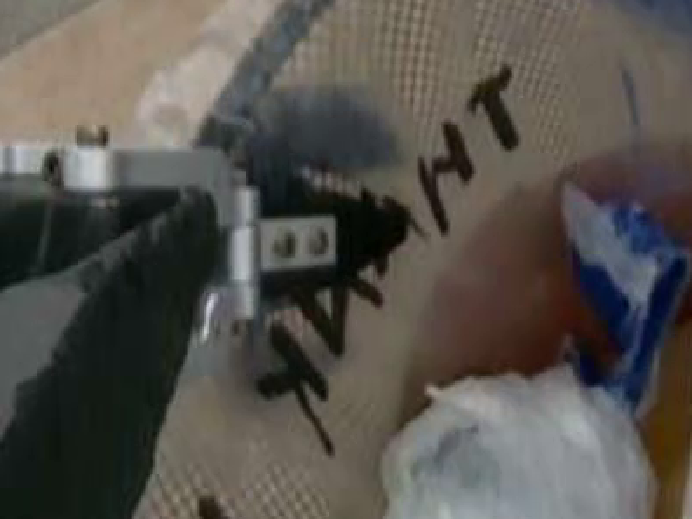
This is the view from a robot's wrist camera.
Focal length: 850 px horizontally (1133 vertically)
The z-distance from the camera to the spot at pixel [33, 340] is 0.10 meters.
The distance of the spot at pixel [79, 485] from the spot at pixel [33, 364] is about 0.01 meters.
The spot at pixel [33, 364] is at a depth of 0.09 meters.
The distance separating the spot at pixel [33, 340] and the spot at pixel [396, 166] is roughly 0.15 meters.
Comparing the spot at pixel [79, 485] and the spot at pixel [230, 93], the more distant object is the spot at pixel [230, 93].
The straight-line distance between the spot at pixel [206, 110] and the spot at pixel [91, 63] is 0.74 meters.
Of the spot at pixel [396, 166] and the spot at pixel [91, 63], nearest the camera position is the spot at pixel [396, 166].
The distance between the lens and the spot at pixel [206, 110] is 0.21 meters.
